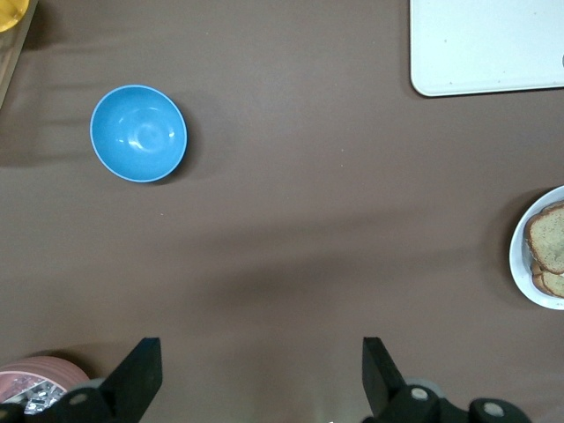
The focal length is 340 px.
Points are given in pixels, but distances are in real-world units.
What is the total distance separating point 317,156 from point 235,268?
0.231 meters

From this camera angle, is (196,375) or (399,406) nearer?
(399,406)

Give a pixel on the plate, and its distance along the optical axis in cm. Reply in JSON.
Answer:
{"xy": [523, 263], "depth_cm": 58.0}

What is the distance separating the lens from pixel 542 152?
22.20 inches

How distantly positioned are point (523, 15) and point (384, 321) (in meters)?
0.537

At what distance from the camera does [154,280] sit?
0.577 meters

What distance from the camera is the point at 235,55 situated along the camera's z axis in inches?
20.34

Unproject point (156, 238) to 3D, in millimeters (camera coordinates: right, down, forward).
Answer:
(-212, 38, 564)

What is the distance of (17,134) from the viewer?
1.723 feet

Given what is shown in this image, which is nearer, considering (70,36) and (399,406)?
(399,406)

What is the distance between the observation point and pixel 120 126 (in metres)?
0.510

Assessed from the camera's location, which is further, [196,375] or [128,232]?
[196,375]

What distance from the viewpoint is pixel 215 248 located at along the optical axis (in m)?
0.571

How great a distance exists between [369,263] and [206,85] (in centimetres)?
39.3

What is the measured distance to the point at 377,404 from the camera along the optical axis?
124 mm

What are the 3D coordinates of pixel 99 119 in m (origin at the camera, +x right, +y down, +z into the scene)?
(-0.265, -0.137, 0.484)

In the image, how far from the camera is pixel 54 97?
0.517 m

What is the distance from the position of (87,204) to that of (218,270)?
23.8 centimetres
